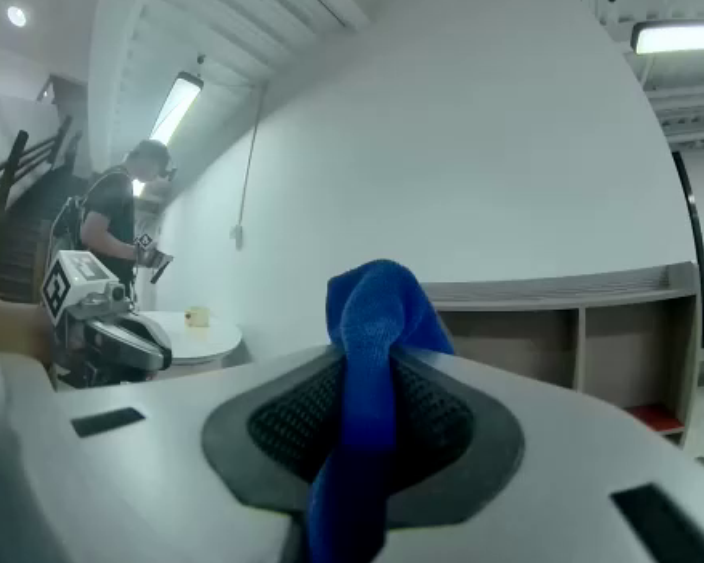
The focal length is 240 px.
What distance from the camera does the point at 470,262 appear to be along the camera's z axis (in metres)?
0.62

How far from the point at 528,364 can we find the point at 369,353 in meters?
0.63

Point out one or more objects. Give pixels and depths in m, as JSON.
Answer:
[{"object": "cloth", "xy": [364, 390], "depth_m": 0.102}]

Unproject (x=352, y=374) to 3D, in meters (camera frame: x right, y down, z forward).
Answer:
(0.000, 0.040, 0.103)

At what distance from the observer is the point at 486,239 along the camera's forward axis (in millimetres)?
591

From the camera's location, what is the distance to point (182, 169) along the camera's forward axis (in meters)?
3.15

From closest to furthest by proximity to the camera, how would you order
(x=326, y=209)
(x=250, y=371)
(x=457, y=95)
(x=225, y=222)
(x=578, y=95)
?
(x=250, y=371), (x=578, y=95), (x=457, y=95), (x=326, y=209), (x=225, y=222)

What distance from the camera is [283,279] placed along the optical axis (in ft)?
3.84

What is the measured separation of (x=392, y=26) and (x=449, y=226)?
3.628 ft

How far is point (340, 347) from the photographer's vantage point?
0.354ft

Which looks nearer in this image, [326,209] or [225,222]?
[326,209]

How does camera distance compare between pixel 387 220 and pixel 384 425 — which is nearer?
pixel 384 425

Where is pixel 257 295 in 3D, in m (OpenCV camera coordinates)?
(-0.520, 0.088, 1.322)

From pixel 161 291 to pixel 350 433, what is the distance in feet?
13.76

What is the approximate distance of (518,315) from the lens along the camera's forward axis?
1.764 feet

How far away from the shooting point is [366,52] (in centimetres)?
88.5

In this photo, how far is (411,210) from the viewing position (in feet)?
2.42

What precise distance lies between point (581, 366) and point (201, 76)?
8.967 ft
